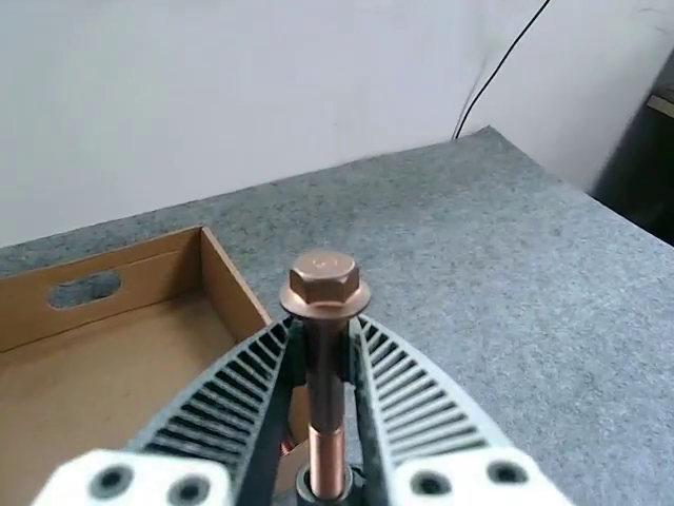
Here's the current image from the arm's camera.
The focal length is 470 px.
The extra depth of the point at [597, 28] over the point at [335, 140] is 0.19 m.
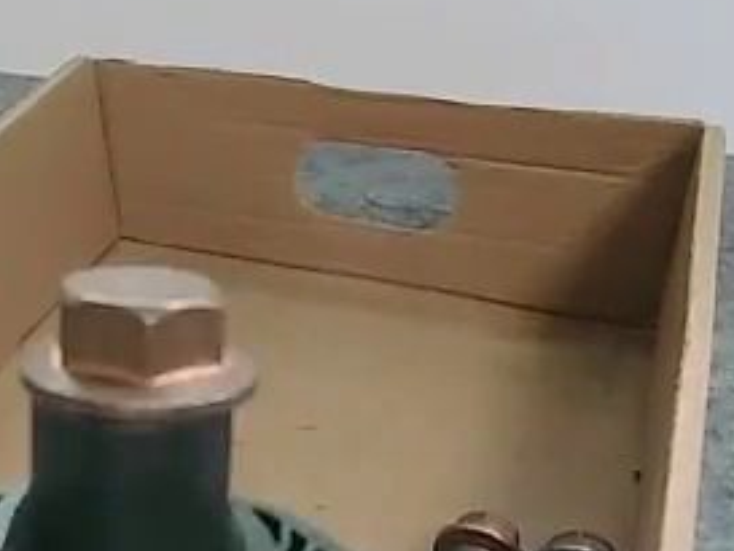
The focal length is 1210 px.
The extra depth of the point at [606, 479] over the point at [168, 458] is 0.20 m.
